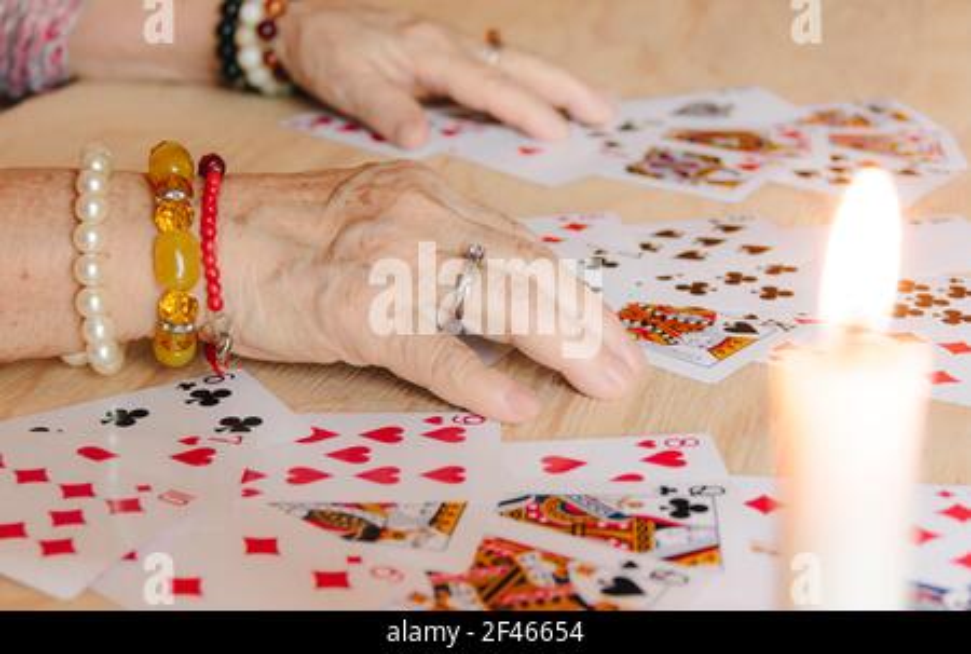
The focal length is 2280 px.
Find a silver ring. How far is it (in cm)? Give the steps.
Pixel: (462, 292)
Edges: (447, 333), (477, 244)
Size in pixels = √((477 − 447)² + (333 − 244)²) = 94 px
Physical size ≈ 2.6 cm
Depth = focal length × physical size ÷ size in pixels = 2280 × 2.6 ÷ 94 = 63.1 cm
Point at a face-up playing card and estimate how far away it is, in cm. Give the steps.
Pixel: (255, 568)
Edges: (113, 568), (424, 581)
Size in pixels = √((424 − 113)² + (581 − 568)²) = 311 px
Physical size ≈ 7.3 cm
Depth = focal length × physical size ÷ size in pixels = 2280 × 7.3 ÷ 311 = 53.5 cm
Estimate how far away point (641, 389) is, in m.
0.626
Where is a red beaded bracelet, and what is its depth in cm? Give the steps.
Pixel: (212, 266)
Edges: (210, 154), (219, 374)
Size in pixels = √((219 − 210)² + (374 − 154)²) = 220 px
Physical size ≈ 6.2 cm
Depth = focal length × physical size ÷ size in pixels = 2280 × 6.2 ÷ 220 = 64.3 cm
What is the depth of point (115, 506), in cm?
56.6
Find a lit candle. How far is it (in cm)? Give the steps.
Pixel: (851, 419)
Edges: (842, 605), (868, 169)
Size in pixels = √((868 − 842)² + (605 − 169)²) = 437 px
Physical size ≈ 11.4 cm
Depth = focal length × physical size ÷ size in pixels = 2280 × 11.4 ÷ 437 = 59.5 cm
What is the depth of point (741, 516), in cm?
55.5
